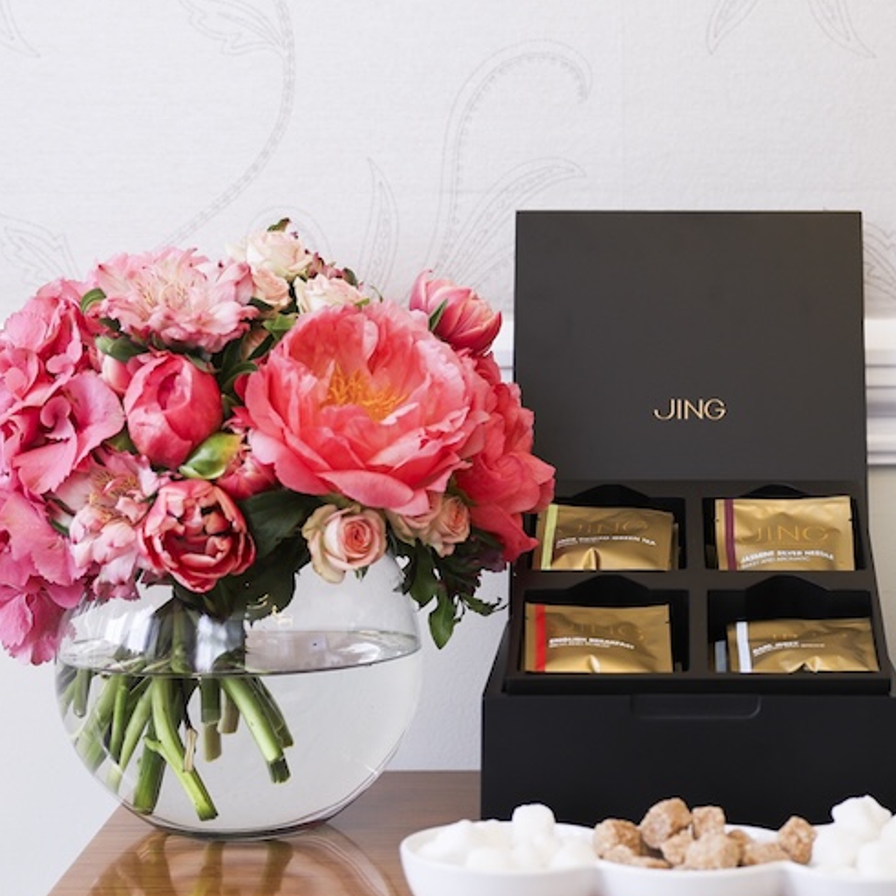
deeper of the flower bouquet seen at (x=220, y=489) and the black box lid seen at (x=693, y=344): the black box lid
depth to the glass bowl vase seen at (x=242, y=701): 1.28 metres
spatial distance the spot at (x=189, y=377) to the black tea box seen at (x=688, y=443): 0.31 metres
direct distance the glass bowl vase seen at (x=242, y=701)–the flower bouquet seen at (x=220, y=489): 0.12 metres
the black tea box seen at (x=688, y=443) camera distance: 1.43 metres
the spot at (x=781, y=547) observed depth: 1.36 metres
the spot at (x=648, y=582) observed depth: 1.31 metres
